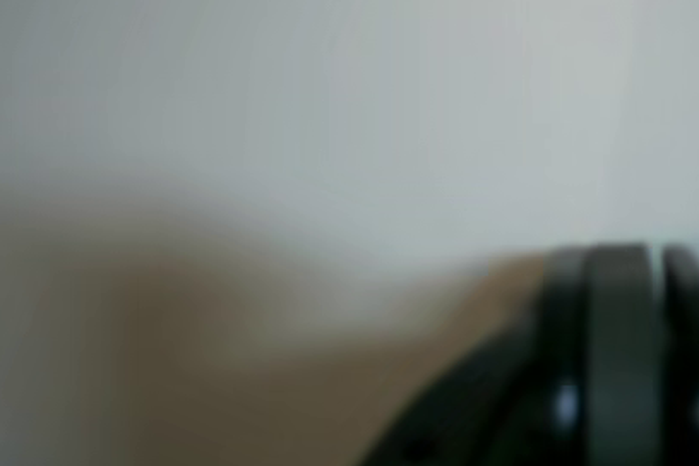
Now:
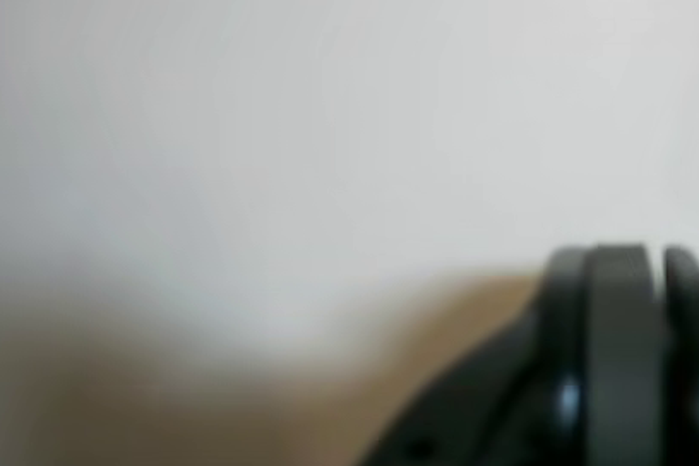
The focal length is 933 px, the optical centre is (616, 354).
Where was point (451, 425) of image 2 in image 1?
on the gripper
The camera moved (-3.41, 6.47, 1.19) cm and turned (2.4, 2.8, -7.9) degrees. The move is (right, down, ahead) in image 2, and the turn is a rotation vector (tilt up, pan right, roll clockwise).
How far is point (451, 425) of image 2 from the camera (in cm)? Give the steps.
Same point in image 1: it moves with the camera, so can't triangulate
Depth by eye ≈ 8.9 cm
